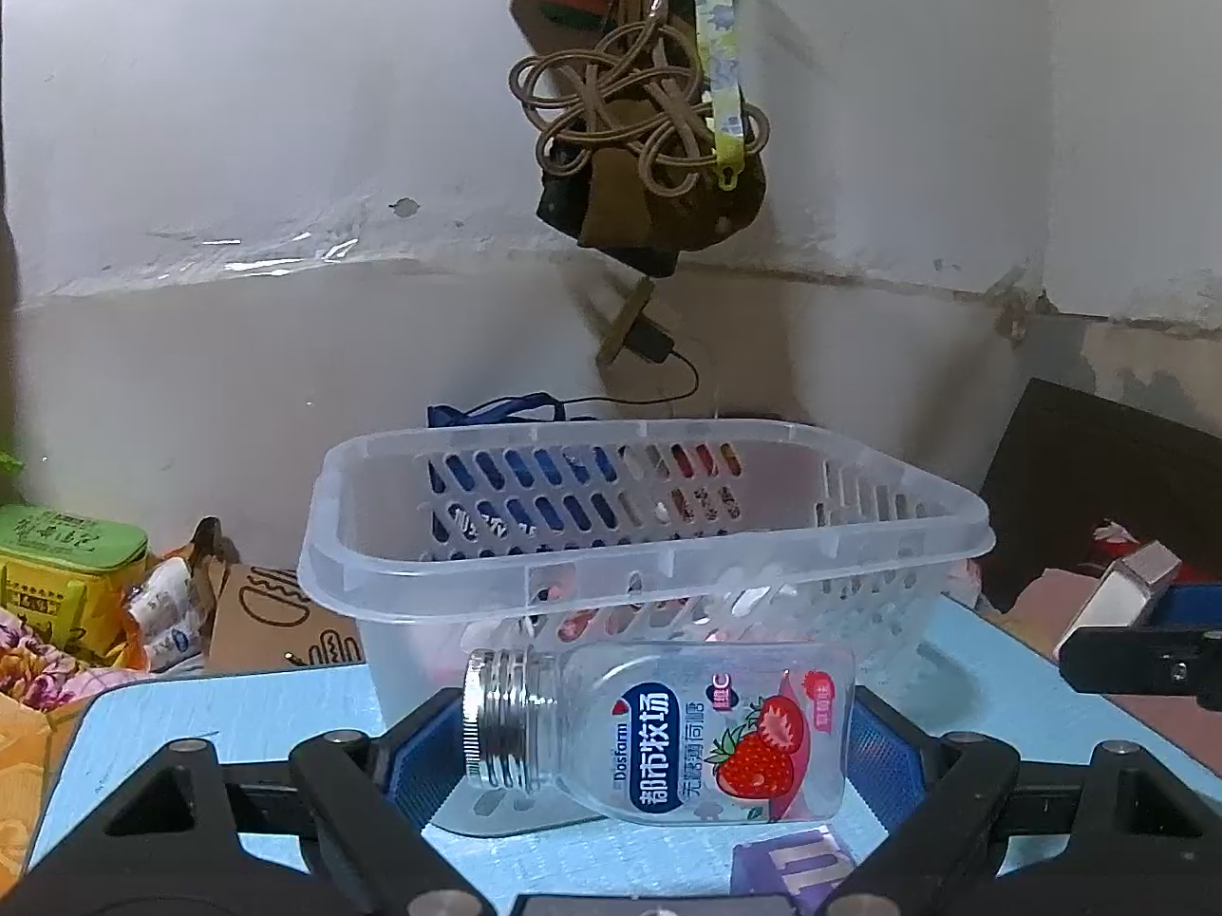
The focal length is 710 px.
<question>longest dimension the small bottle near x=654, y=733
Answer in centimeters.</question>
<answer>7.4 cm.</answer>
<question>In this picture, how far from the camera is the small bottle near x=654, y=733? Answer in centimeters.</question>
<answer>13.0 cm.</answer>
